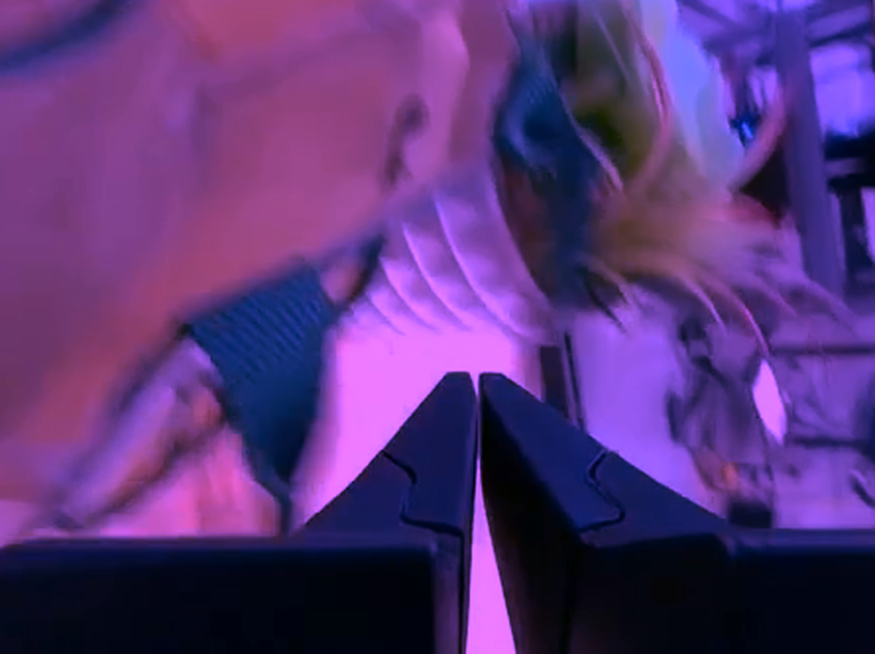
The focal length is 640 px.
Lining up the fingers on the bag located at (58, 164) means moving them one hundred thirty-eight millimetres to the left and twenty-two millimetres up.
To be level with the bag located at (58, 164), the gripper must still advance one hundred twenty-six millimetres.
